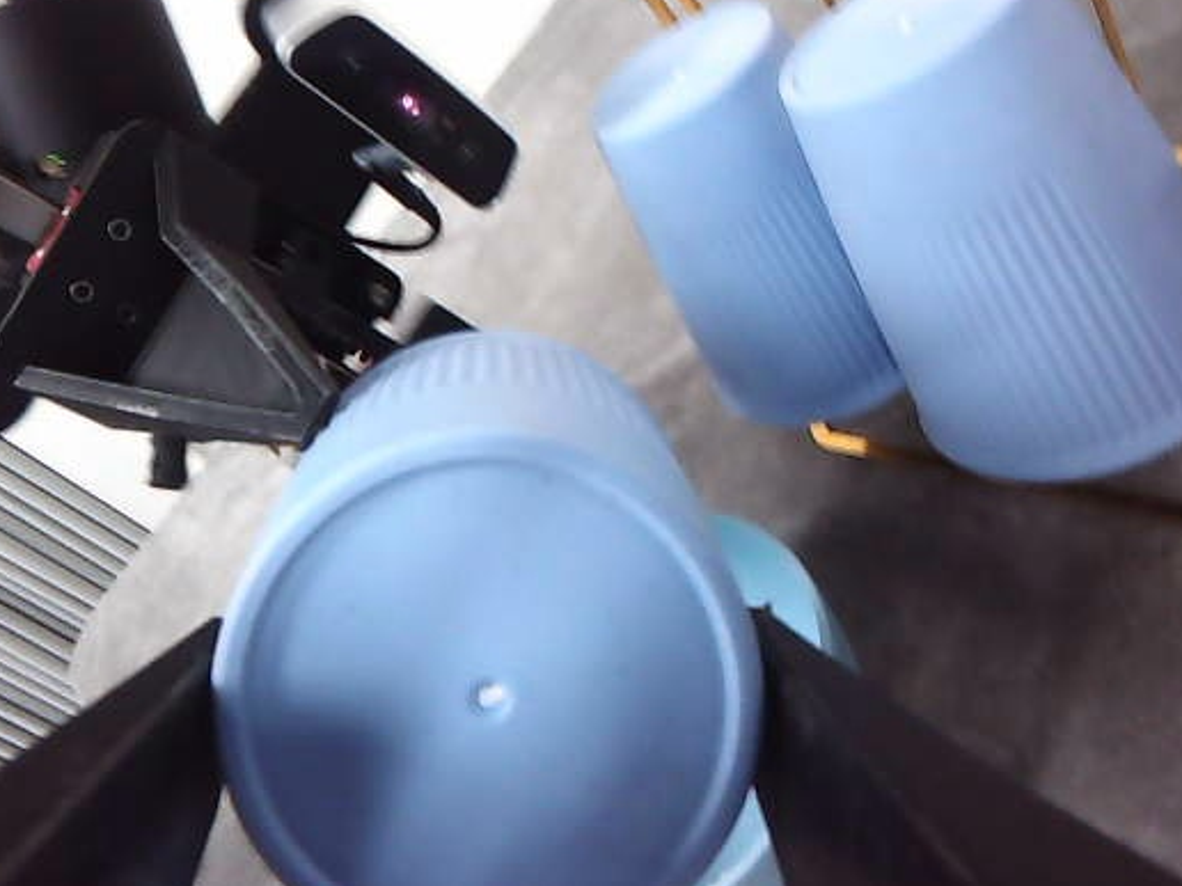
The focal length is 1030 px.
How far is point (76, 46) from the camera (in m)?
0.234
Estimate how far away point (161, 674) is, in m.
0.105
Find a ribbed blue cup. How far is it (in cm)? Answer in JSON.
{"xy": [697, 140], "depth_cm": 26.8}
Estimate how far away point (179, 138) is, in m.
0.222
